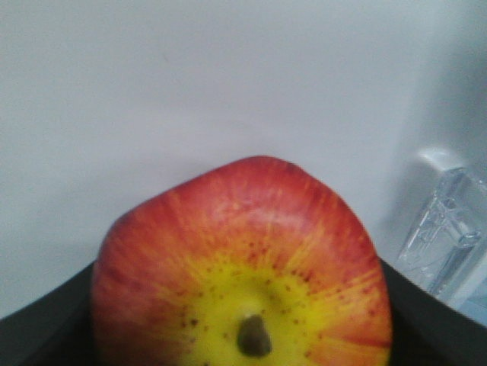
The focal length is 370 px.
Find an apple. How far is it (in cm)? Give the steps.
Location: (243, 267)
Edges: (97, 261), (377, 261)
Size in pixels = 377 - 97 = 280 px
Actual size ≈ 6.0 cm
Distance = focal length * actual size / size in pixels = 370 * 6.0 / 280 = 7.9 cm
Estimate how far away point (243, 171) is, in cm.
8.3
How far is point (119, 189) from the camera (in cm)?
14.2
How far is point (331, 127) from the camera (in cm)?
13.8
